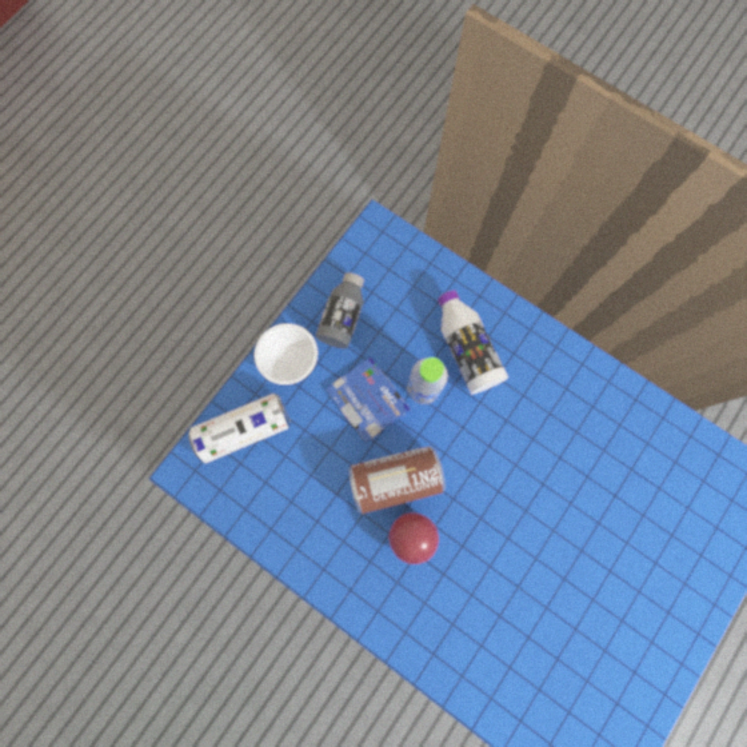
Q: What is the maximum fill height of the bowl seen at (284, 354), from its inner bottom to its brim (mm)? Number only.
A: 32
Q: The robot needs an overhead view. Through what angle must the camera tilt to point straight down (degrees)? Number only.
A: 13
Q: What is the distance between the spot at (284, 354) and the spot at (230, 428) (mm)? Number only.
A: 143
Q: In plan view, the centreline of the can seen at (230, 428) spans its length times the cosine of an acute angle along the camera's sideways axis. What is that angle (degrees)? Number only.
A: 23
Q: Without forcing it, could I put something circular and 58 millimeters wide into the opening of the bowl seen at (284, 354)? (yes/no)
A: yes
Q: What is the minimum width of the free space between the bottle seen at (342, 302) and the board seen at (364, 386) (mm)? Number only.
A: 30
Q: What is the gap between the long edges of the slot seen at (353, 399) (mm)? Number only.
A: 17
